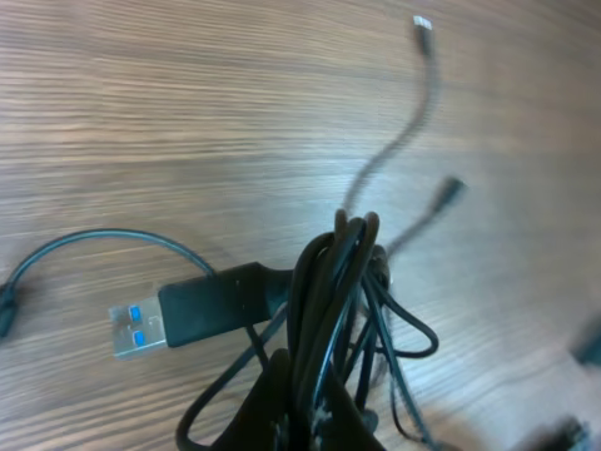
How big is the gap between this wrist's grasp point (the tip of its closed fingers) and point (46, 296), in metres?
0.157

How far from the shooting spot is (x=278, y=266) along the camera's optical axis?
0.261 metres

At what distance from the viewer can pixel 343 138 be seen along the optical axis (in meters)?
0.283

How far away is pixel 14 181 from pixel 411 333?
0.949 feet

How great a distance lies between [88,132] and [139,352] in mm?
117

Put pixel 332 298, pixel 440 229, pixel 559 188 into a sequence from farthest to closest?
1. pixel 559 188
2. pixel 440 229
3. pixel 332 298

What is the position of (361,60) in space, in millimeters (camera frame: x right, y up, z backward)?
(43, 116, -286)

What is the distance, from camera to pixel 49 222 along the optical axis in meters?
0.193

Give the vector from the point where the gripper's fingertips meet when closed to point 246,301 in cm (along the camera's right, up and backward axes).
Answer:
(-3.1, -1.0, -14.0)

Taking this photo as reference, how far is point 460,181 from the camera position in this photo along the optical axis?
0.353 metres

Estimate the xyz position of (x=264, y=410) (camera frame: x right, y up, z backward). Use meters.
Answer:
(-0.006, -0.029, -0.064)

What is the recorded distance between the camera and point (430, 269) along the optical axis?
34.1cm

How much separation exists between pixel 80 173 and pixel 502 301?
0.385m

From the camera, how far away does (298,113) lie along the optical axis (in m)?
0.262

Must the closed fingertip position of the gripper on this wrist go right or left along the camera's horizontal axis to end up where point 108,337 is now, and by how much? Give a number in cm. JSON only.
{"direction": "left", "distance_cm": 9.9}

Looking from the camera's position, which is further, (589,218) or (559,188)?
(589,218)

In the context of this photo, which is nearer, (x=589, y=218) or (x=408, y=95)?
(x=408, y=95)

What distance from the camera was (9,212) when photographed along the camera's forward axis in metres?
0.184

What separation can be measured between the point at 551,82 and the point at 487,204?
0.545 feet

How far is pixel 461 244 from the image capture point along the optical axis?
361mm

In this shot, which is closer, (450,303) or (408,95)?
(408,95)

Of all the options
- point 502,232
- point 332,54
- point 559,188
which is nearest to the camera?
point 332,54

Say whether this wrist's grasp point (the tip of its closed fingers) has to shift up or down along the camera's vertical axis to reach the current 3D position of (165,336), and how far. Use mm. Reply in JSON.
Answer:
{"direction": "down", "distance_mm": 26}

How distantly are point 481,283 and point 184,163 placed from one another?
0.296m

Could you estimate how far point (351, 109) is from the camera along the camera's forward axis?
28.4 cm

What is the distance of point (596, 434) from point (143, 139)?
0.688 metres

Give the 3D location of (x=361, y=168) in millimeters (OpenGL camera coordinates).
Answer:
(44, 41, -293)
